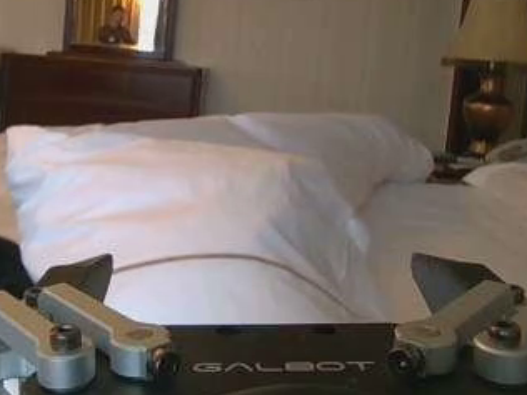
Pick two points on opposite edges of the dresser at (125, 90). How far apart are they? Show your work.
Actual size ≈ 111.4 cm
Edge pixels: (4, 90), (202, 90)
Size in pixels = 202 - 4 = 198 px
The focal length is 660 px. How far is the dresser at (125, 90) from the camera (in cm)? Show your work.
Distance = focal length * actual size / size in pixels = 660 * 111.4 / 198 = 371.3 cm
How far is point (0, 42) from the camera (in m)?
4.087
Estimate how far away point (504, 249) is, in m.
1.458
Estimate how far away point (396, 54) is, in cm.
400.0
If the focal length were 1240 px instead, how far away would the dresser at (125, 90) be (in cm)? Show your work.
Distance = focal length * actual size / size in pixels = 1240 * 111.4 / 198 = 697.7 cm
